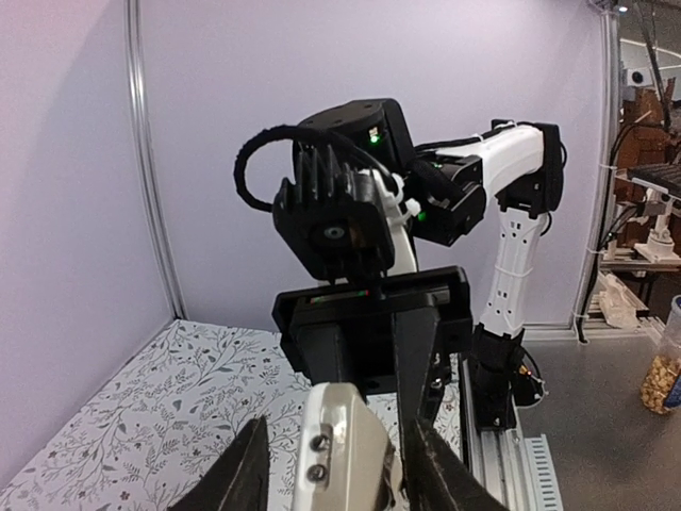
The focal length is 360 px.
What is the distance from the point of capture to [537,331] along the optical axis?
0.73 m

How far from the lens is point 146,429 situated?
0.53 metres

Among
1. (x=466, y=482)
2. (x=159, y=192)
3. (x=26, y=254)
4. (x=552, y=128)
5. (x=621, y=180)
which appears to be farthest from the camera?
(x=159, y=192)

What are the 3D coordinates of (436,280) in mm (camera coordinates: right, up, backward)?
(49, -15, -175)

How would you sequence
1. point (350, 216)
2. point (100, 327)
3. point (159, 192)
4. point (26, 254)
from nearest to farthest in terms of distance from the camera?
point (350, 216) → point (26, 254) → point (100, 327) → point (159, 192)

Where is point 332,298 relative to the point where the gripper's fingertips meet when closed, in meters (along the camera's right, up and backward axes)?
(-0.003, 0.028, -0.085)

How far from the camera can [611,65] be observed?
1.646 feet

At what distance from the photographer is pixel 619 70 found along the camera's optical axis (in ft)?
1.63

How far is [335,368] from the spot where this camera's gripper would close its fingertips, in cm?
5.6

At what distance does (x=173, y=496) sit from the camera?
0.41 meters

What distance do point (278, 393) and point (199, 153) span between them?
0.55 m

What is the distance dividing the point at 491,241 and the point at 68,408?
0.94 m

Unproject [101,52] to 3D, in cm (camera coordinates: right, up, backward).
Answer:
(-52.3, 44.0, -60.6)

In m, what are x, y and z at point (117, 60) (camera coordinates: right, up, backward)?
(-0.511, 0.443, -0.658)

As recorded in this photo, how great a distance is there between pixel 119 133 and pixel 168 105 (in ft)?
0.43

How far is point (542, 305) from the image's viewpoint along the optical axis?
2.386 feet

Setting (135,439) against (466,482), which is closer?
(466,482)

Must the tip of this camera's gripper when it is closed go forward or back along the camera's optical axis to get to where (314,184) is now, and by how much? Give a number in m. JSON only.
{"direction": "forward", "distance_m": 0.022}

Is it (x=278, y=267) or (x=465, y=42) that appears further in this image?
(x=278, y=267)

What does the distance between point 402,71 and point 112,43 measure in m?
0.65

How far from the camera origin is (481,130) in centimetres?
62.9

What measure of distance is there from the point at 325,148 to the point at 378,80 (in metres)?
0.60

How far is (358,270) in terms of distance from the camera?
6.09 inches

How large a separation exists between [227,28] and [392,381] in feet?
2.50

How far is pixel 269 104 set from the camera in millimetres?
698

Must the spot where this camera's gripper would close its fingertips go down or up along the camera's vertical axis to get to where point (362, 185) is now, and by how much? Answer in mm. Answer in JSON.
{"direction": "up", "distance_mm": 73}

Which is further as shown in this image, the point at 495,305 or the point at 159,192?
the point at 159,192
